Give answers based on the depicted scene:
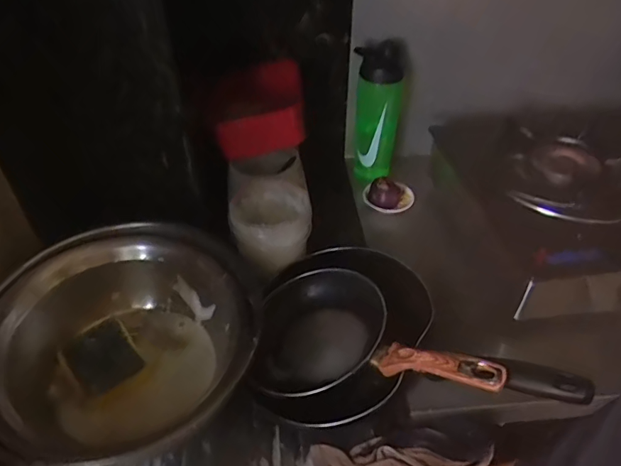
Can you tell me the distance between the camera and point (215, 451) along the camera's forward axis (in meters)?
0.571

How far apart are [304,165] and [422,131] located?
252mm

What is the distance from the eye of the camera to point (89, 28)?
54.4cm

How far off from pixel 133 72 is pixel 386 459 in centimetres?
53.0

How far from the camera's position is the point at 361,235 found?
788mm

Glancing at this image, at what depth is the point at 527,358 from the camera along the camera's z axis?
65.5 cm

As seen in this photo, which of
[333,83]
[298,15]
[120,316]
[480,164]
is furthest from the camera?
[333,83]

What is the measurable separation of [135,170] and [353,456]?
0.469 m

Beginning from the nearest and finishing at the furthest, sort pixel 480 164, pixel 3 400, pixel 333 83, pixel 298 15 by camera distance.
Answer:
pixel 3 400, pixel 480 164, pixel 298 15, pixel 333 83

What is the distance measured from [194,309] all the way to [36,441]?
0.247 metres

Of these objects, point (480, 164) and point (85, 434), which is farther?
point (480, 164)

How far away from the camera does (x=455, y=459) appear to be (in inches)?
20.14

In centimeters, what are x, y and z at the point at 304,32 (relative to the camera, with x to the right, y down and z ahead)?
(-1.1, -35.6, 86.1)

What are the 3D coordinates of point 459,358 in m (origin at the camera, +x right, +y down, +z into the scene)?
(0.147, 0.123, 0.468)

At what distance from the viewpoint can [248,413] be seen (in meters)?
0.590

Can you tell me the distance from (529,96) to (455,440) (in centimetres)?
64.8

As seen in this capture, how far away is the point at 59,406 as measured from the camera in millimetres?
586

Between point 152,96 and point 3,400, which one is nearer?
point 3,400

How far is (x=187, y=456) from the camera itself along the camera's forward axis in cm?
55.9

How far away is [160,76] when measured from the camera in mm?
584

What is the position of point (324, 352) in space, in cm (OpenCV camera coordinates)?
(1.9, 15.8, 63.1)

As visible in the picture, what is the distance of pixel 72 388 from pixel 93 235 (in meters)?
0.193

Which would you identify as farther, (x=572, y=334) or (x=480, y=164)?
(x=480, y=164)
